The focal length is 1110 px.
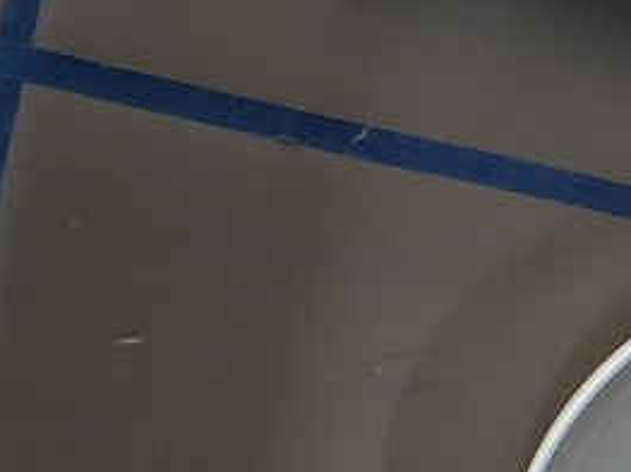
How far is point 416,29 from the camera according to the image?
0.914ft

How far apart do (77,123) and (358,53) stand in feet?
0.237

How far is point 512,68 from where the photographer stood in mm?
285

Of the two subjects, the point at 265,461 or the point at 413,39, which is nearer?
the point at 413,39

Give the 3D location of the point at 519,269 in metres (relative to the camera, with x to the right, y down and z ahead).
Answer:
(0.055, 0.009, 0.300)

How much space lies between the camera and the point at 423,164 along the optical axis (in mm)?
289

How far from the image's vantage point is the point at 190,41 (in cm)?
27.2

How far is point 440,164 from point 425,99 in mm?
18

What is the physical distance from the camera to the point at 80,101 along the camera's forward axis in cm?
27.3

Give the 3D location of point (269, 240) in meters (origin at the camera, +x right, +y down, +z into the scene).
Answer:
(-0.012, 0.001, 0.289)

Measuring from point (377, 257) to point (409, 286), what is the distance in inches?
0.47

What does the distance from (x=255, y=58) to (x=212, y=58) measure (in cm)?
1.1

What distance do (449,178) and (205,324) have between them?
7.5 centimetres

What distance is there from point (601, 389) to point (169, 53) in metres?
0.143

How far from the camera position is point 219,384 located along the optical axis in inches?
11.74

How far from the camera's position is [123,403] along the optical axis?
29.6 cm

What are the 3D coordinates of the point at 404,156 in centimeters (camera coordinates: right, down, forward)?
(2.3, -2.1, 28.8)

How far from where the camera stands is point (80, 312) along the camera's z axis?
288mm

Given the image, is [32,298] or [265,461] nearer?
[32,298]

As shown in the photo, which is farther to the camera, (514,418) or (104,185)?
(514,418)

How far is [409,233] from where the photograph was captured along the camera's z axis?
0.293 metres
